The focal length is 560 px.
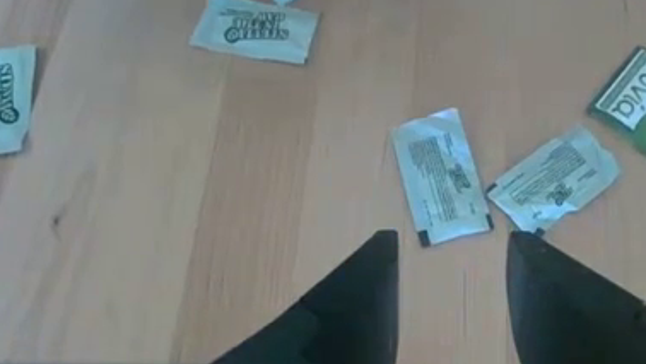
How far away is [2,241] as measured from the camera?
0.894 feet

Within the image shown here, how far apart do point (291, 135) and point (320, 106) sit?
0.021 m

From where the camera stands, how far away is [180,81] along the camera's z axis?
29.5 centimetres

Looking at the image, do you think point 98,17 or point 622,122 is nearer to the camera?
point 622,122

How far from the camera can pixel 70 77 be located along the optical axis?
30.3cm

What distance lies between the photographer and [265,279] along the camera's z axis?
251mm

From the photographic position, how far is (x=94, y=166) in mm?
281

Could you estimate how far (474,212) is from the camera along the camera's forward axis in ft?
0.818

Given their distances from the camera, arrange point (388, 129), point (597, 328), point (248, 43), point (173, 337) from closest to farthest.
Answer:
point (597, 328) → point (173, 337) → point (388, 129) → point (248, 43)

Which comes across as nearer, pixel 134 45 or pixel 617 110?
pixel 617 110

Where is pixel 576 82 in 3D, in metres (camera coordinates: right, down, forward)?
(0.130, -0.051, 0.269)

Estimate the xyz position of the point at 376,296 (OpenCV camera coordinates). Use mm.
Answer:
(8, 16, 76)

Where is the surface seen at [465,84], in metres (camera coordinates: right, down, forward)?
(0.073, -0.050, 0.276)

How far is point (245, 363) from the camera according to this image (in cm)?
6.0

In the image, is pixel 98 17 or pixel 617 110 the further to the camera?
pixel 98 17

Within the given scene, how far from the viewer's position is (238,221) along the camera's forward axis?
0.263 metres

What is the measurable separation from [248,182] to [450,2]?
0.145m

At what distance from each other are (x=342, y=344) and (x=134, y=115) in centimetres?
25.1

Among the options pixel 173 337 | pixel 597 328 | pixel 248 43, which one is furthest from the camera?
pixel 248 43

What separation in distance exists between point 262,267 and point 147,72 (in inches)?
4.79

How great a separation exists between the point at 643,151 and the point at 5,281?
300 millimetres

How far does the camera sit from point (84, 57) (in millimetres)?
306

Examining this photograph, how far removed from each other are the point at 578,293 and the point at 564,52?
238 millimetres
